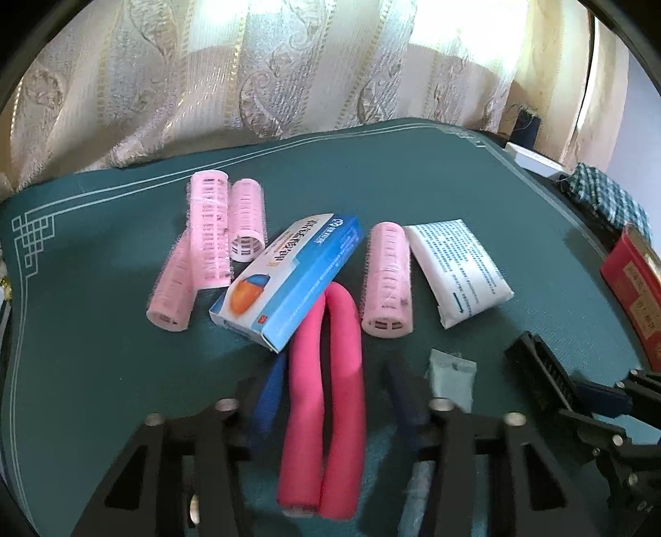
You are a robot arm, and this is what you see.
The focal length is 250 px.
Measured point to point, the white packet at x=459, y=269 and the blue-and-white box at x=289, y=285 are 10.2cm apart.
Of the blue-and-white box at x=289, y=285 and the white packet at x=459, y=269, the one sitting further away is the white packet.
Looking through the camera, the bent hot-pink foam roller at x=346, y=399 is about 9.9cm away.
As the crow flies, the point at x=155, y=365 to the bent hot-pink foam roller at x=346, y=399 is 11.4cm.
